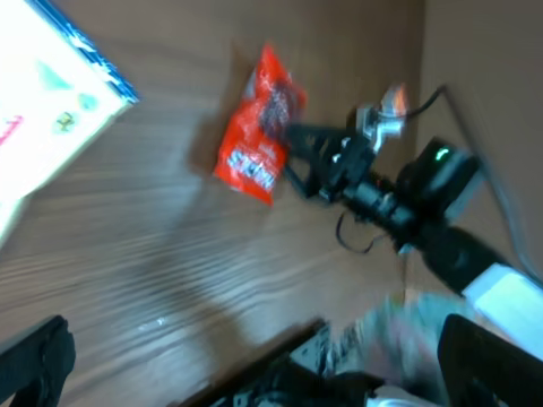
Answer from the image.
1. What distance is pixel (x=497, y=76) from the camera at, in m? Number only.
0.748
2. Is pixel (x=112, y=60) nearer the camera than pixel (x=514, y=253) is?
yep
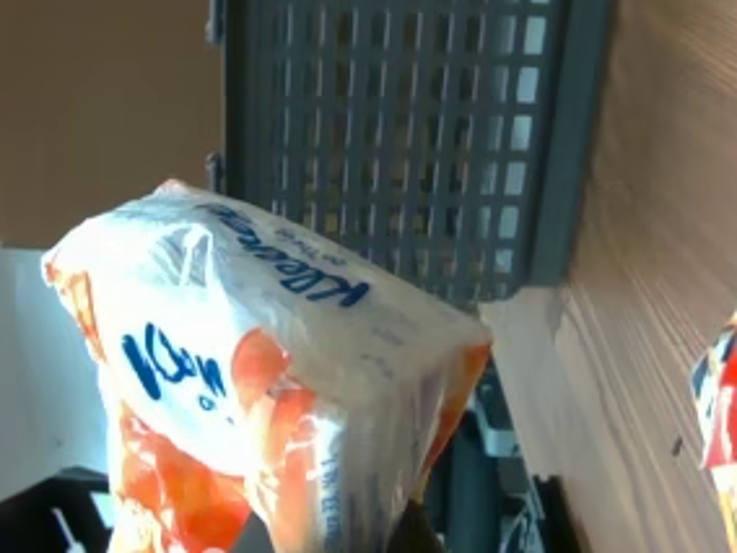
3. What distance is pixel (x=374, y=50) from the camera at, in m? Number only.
0.586
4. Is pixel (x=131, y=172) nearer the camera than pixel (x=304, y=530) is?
nope
